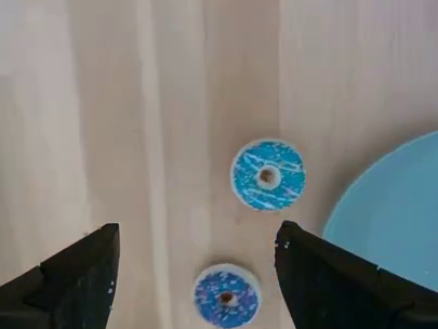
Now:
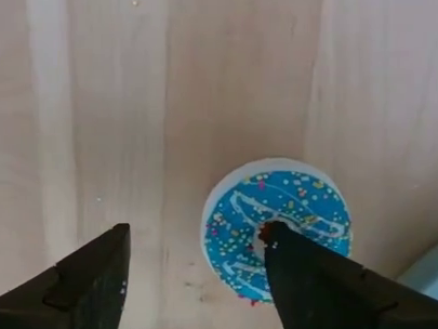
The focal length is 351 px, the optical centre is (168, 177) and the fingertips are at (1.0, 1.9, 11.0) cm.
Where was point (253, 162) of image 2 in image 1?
[255, 138]
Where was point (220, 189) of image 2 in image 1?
[239, 152]
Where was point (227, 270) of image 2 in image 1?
[245, 193]
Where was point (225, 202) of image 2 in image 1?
[241, 158]
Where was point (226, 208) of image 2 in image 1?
[242, 161]
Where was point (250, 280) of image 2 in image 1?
[257, 197]
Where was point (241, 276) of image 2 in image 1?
[252, 195]
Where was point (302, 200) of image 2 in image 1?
[277, 154]
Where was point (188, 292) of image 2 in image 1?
[229, 219]
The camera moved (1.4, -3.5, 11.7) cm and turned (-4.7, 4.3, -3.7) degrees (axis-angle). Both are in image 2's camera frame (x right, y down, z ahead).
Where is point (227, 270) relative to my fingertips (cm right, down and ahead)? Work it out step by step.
In image 1: (245, 193)
Lens distortion: small
Corrected for the turn = (245, 193) rotated by (4.7, -4.3, 3.7) degrees = (217, 168)
Shift in y = 168 - 270 = -102 px
Pixels from centre = 168 - 177 = -9 px
Depth = (focal length × move down - pixels from centre × move ahead) / shift = (351 × (-3.5) - (-9) × 11.7) / (-102) = (-1228.5 - (-105.3)) / (-102) = -1123.2 / (-102) = 11.0 cm
Right of the camera = (x - centre x) × depth / focal length = (227 - 168) × 11.0 / 351 = 1.8 cm
Down from the camera = (y - centre y) × depth / focal length = (270 - 177) × 11.0 / 351 = 2.9 cm
Offset = (right, down, depth) - fingertips = (1.8, 2.9, 11.0) - (1.0, 1.9, 11.0) = (0.8, 1.0, 0.0) cm
Between the fingers? yes
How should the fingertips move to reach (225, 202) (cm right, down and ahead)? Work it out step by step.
In image 1: (241, 158)
Lens distortion: small
Corrected for the turn = (241, 158) rotated by (4.7, -4.3, 3.7) degrees = (216, 133)
Shift in y = 133 - 202 = -69 px
Pixels from centre = 133 - 177 = -44 px
Depth = (focal length × move down - pixels from centre × move ahead) / shift = (351 × (-3.5) - (-44) × 11.7) / (-69) = (-1228.5 - (-514.8)) / (-69) = -713.7 / (-69) = 10.3 cm
Right of the camera = (x - centre x) × depth / focal length = (225 - 168) × 10.3 / 351 = 1.7 cm
Down from the camera = (y - centre y) × depth / focal length = (202 - 177) × 10.3 / 351 = 0.7 cm
Offset = (right, down, depth) - fingertips = (1.7, 0.7, 10.3) - (1.0, 1.9, 11.0) = (0.7, -1.2, -0.7) cm
Between the fingers? maybe
